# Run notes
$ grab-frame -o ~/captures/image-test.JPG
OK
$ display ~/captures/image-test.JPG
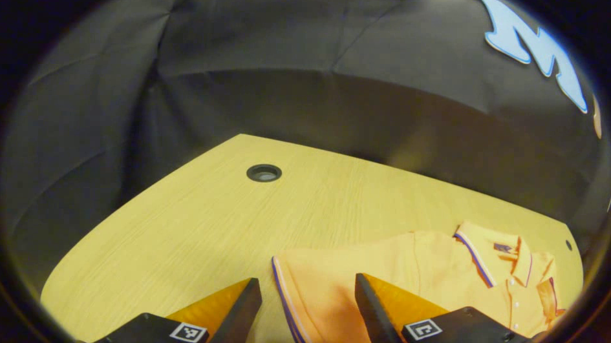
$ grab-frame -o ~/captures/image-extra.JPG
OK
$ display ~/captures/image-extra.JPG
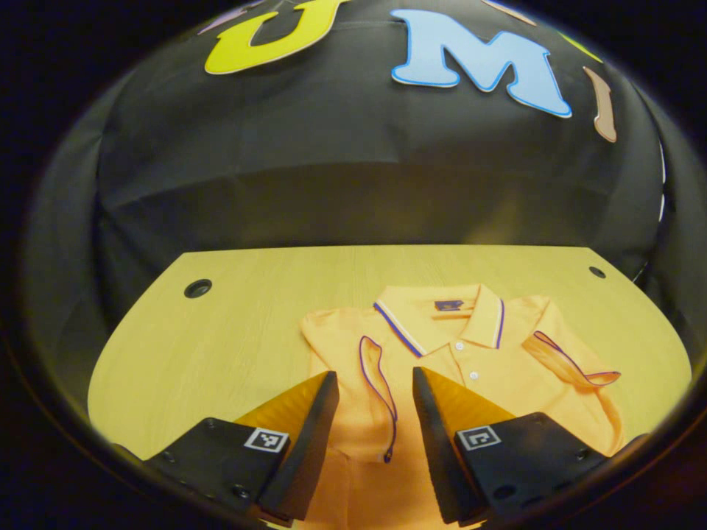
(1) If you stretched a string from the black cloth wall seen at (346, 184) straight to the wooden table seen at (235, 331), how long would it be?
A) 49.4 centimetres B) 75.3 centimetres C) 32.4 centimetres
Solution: C) 32.4 centimetres
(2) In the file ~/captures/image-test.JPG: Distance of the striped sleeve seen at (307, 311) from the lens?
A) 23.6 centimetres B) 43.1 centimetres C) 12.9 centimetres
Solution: C) 12.9 centimetres
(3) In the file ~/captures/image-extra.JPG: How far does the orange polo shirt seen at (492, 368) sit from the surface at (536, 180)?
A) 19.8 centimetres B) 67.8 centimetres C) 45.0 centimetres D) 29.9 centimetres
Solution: C) 45.0 centimetres
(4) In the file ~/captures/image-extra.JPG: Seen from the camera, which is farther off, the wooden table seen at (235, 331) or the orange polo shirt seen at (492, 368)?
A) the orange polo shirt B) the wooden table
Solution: B) the wooden table
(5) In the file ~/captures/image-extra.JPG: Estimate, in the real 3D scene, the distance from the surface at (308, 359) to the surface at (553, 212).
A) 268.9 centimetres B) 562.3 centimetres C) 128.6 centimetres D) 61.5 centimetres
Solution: D) 61.5 centimetres
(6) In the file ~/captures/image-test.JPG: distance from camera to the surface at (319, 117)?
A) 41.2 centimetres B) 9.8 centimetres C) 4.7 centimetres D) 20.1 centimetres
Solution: A) 41.2 centimetres
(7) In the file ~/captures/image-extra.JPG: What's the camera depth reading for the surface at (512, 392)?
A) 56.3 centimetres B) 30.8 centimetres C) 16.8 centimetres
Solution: C) 16.8 centimetres
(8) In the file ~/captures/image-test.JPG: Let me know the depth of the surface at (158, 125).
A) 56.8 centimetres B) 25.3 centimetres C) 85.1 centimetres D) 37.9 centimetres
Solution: A) 56.8 centimetres
